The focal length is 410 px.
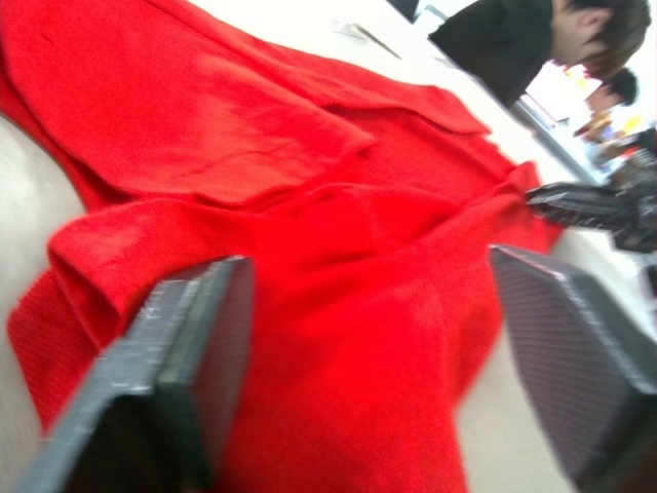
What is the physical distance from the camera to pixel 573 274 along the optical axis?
0.074m

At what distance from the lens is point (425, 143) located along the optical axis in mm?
324

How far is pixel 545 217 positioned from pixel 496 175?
0.056 metres

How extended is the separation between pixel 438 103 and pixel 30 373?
0.372 meters

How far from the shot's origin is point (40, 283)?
8.2cm

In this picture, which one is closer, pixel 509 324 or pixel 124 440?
pixel 124 440

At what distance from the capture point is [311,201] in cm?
14.7

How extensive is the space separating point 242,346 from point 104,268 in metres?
0.030

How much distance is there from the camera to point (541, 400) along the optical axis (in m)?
0.079

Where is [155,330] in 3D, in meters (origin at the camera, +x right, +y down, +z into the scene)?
(-0.027, 0.013, 0.063)

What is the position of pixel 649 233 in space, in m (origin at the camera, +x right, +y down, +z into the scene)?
(0.220, -0.009, 0.273)

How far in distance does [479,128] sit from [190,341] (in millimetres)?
391

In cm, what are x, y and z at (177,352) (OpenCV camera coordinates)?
(-2.3, 1.6, 6.0)

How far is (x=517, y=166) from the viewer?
0.372 metres

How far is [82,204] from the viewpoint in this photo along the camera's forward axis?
0.350 ft

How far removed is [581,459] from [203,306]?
0.225 feet

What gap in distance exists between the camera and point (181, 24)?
185mm

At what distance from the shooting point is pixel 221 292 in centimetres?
7.1

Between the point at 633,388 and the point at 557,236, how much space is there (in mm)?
299

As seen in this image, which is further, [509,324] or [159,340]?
[509,324]
